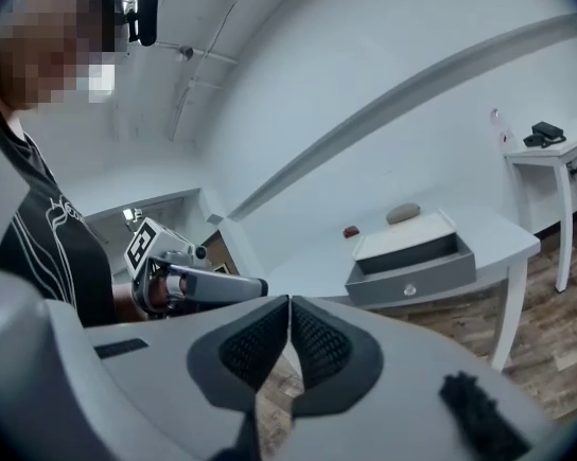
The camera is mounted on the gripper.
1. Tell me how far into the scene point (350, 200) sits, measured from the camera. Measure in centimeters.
132.3 cm
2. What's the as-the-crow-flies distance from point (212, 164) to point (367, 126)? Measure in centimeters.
216.7 cm
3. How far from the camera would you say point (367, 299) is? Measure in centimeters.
28.0 cm
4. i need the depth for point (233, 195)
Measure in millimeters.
2113 mm
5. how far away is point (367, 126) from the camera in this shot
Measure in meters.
1.019 m
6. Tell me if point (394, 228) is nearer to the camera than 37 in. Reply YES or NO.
YES
